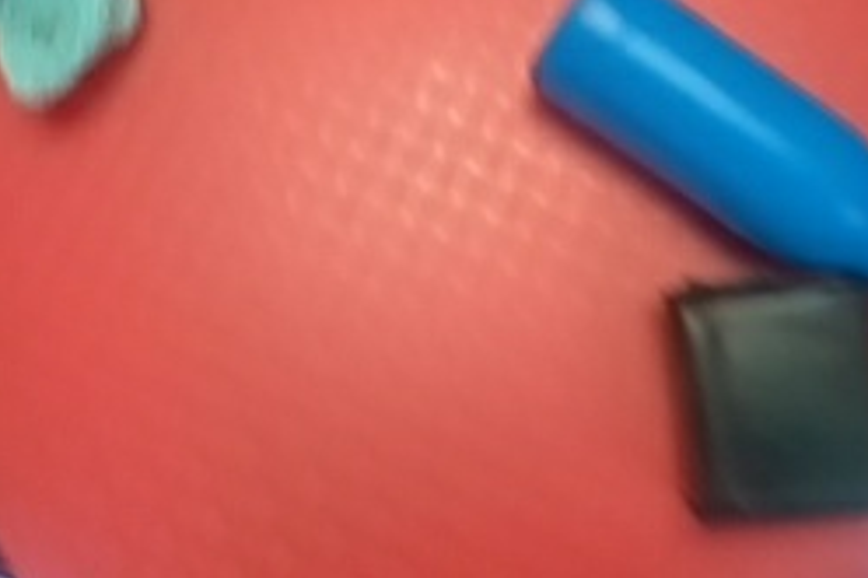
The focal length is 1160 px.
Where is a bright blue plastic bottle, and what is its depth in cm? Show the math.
Location: (638, 68)
Edges: (742, 233), (829, 109)
Apparent size = √((829 − 742)² + (233 − 109)²) = 151 px
True size ≈ 3.1 cm
Depth = focal length × true size ÷ apparent size = 1160 × 3.1 ÷ 151 = 23.8 cm
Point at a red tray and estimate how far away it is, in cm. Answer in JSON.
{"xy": [274, 338], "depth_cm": 25.3}
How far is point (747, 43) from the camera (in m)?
0.266
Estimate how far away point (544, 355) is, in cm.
25.2
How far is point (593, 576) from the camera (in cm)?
24.4
